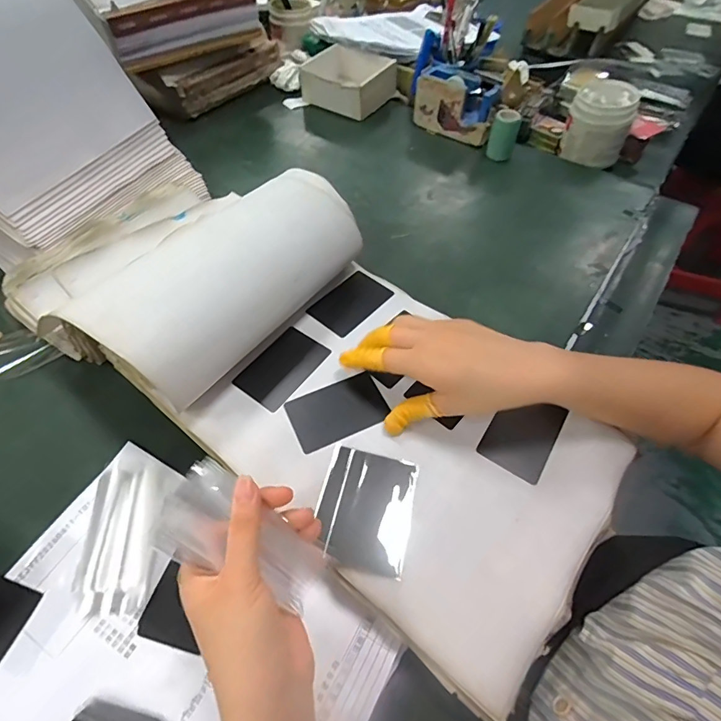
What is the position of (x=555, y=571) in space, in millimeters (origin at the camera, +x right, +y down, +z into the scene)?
(145, 156, 327)

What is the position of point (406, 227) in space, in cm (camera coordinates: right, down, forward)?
(6.2, -18.1, 59.5)

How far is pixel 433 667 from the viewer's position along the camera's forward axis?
0.971 ft

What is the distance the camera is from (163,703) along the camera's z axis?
30.4 cm

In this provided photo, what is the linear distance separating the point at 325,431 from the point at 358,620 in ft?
0.483

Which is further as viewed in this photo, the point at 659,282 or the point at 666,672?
the point at 659,282

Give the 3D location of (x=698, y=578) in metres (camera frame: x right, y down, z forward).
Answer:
(0.223, 0.143, 0.291)

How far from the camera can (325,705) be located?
300 millimetres

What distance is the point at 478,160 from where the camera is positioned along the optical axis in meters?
0.708

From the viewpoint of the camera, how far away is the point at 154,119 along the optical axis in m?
0.620

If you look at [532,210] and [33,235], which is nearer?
[33,235]

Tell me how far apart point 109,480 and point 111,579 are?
8.3cm

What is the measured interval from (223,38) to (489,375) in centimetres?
77.4

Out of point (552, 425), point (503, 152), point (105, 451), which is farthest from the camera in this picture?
point (503, 152)

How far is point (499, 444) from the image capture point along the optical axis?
1.216 ft

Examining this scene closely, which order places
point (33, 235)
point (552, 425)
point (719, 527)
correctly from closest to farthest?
1. point (552, 425)
2. point (33, 235)
3. point (719, 527)

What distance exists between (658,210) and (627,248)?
0.353 feet

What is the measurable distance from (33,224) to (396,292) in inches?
17.59

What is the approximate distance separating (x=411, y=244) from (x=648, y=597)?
1.423 ft

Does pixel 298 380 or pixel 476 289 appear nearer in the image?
pixel 298 380

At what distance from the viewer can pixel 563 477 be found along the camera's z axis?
36.3 cm

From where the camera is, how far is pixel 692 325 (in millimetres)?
1483

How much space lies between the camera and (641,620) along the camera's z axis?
0.291m
